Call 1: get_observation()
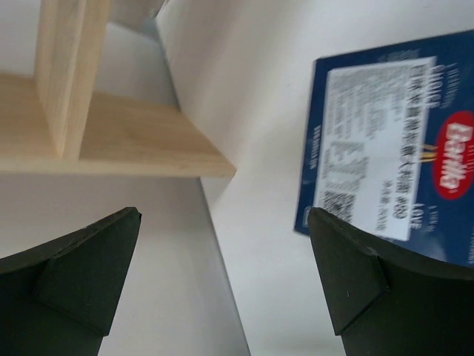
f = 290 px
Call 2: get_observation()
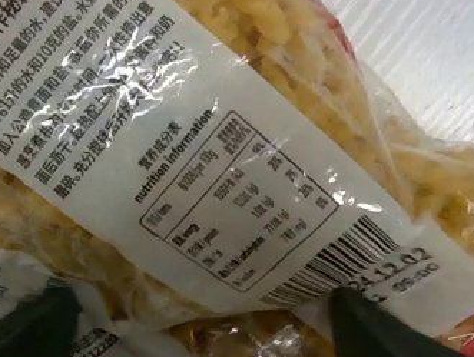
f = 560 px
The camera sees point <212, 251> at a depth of five inches.
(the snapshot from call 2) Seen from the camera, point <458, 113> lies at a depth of seven inches.
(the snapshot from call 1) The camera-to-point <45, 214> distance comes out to fourteen inches.
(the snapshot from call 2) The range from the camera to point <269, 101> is four inches.
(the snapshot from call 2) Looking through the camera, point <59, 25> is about four inches away.
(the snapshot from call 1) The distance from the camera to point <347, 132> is eight inches.
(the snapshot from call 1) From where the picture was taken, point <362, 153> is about eight inches away.
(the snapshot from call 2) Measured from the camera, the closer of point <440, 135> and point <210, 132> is point <210, 132>.
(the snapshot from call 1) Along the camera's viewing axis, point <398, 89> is seven inches out.
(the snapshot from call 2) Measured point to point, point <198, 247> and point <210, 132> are one inch apart.
